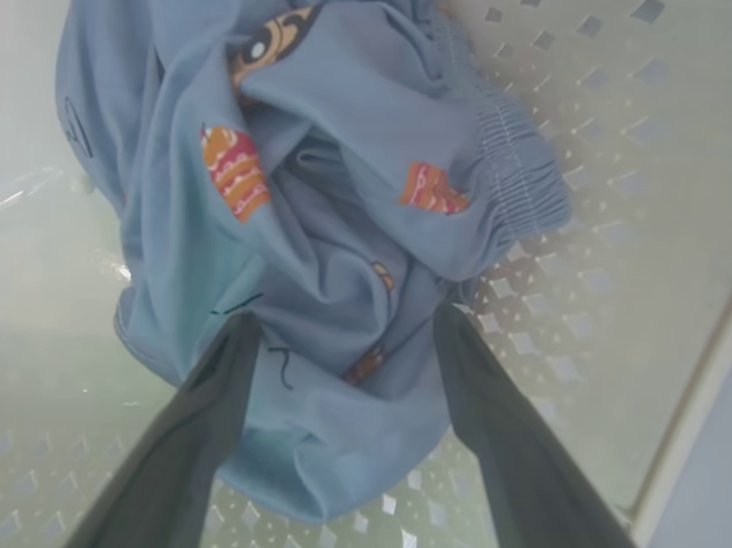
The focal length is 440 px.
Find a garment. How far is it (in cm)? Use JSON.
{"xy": [323, 196], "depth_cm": 9.9}
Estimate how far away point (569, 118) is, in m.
0.12
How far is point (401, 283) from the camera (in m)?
0.10
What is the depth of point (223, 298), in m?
0.10
